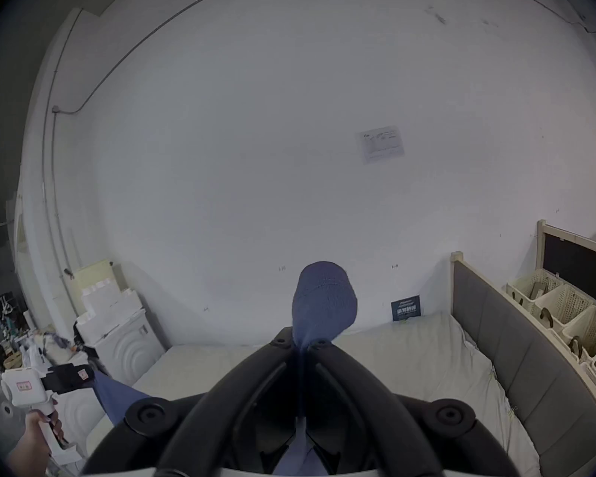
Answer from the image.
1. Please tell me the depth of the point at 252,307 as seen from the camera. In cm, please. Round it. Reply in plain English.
The point at 252,307 sits about 127 centimetres away.
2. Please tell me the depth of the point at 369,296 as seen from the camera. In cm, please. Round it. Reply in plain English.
The point at 369,296 sits about 113 centimetres away.
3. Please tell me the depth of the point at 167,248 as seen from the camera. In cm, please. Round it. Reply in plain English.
The point at 167,248 sits about 130 centimetres away.
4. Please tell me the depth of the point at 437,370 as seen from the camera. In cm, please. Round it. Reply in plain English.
The point at 437,370 sits about 64 centimetres away.
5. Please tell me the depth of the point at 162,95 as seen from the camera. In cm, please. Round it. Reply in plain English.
The point at 162,95 sits about 105 centimetres away.
